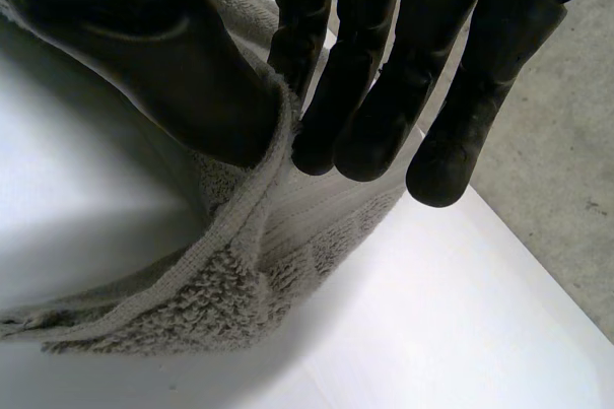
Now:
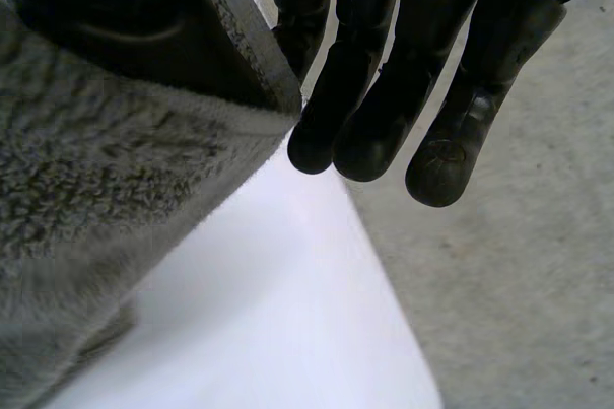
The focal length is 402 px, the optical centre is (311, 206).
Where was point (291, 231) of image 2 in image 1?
[449, 214]
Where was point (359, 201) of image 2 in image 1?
[481, 187]
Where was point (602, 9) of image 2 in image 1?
out of view
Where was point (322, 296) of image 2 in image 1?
[502, 271]
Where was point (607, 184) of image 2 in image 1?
out of view
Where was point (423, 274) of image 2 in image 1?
[574, 242]
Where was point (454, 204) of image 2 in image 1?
[590, 160]
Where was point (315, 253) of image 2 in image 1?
[474, 233]
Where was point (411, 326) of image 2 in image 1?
[576, 302]
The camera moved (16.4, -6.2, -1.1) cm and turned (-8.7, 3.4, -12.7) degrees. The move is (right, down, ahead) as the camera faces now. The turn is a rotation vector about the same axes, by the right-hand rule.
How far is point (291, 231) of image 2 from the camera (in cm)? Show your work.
Same point in image 1: (449, 214)
Lens distortion: small
Without the rotation = (449, 214) rotated by (8.7, -3.4, 12.7) degrees = (425, 181)
Parallax in x = 425 - 291 = 134 px
Pixels from centre = 425 - 311 = 114 px
Depth = (focal length × move right - pixels from centre × move ahead) / parallax = (402 × 16.4 - 114 × (-1.1)) / 134 = (6592.8 - (-125.4)) / 134 = 6718.2 / 134 = 50.1 cm
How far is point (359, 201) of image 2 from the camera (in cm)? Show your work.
Same point in image 1: (481, 187)
Lens distortion: small
Without the rotation = (481, 187) rotated by (8.7, -3.4, 12.7) degrees = (462, 162)
Parallax in x = 462 - 359 = 103 px
Pixels from centre = 462 - 311 = 151 px
Depth = (focal length × move right - pixels from centre × move ahead) / parallax = (402 × 16.4 - 151 × (-1.1)) / 103 = (6592.8 - (-166.1)) / 103 = 6758.9 / 103 = 65.6 cm
